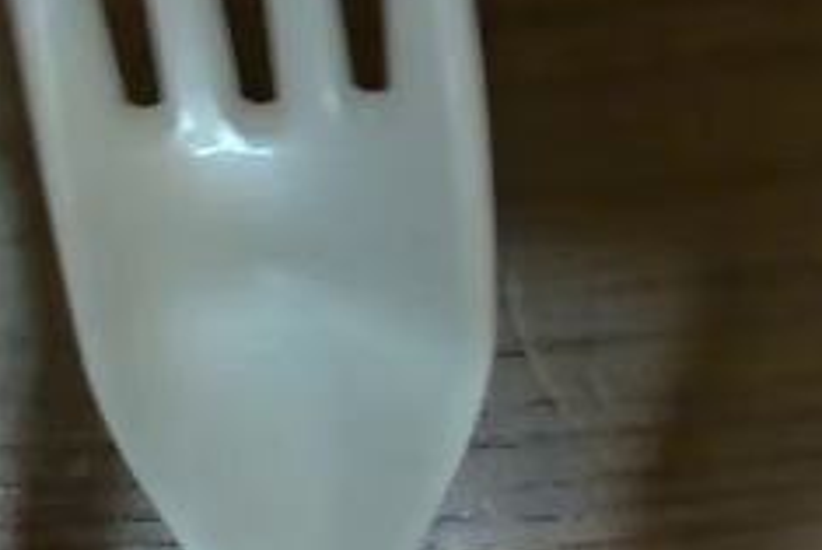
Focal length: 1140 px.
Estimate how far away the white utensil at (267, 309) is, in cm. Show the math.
Physical size ≈ 2.6 cm
Opposite edges: (80, 339), (492, 275)
Size in the image = sqrt((492 - 80)^2 + (339 - 275)^2) = 417 px
Distance = focal length * physical size / size in the image = 1140 * 2.6 / 417 = 7.1 cm
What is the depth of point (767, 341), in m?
0.08
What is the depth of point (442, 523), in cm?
8.7
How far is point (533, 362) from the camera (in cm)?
7.9
